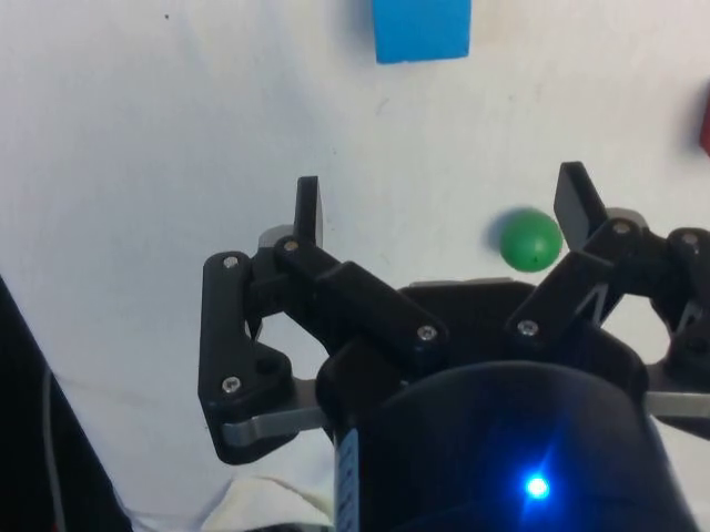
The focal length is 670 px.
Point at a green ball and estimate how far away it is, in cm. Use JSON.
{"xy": [530, 238], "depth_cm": 46.5}
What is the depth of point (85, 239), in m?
0.51
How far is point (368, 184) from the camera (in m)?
0.47
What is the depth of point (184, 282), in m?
0.54
